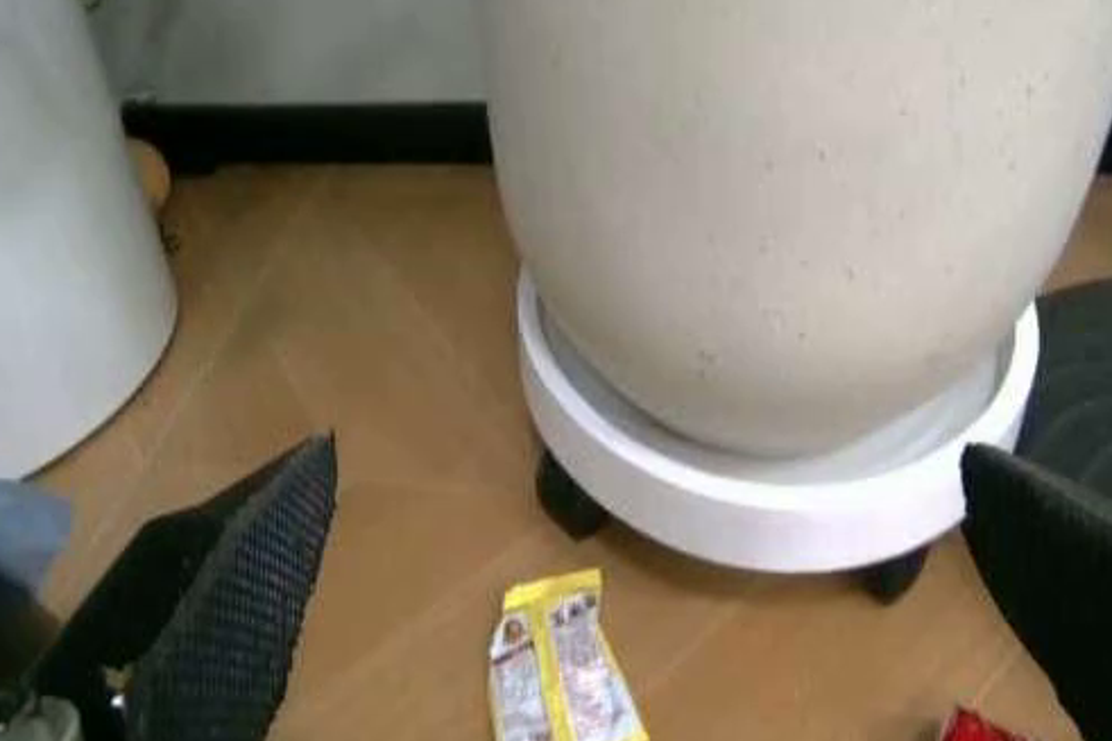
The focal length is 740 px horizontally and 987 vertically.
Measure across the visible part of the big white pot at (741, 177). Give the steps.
Physical span ≈ 36.3 cm
Opposite edges: (499, 177), (1092, 177)
Apparent span = 1092 − 499 = 593 px
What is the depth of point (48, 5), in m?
0.62
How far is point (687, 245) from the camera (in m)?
0.43
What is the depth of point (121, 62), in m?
1.01
